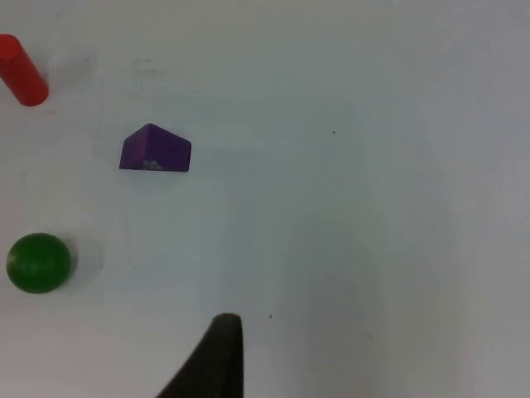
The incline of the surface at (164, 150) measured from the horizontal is 49°.
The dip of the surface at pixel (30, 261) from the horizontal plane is 15°.
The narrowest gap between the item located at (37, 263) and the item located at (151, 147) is 81mm.
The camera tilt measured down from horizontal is 65°.
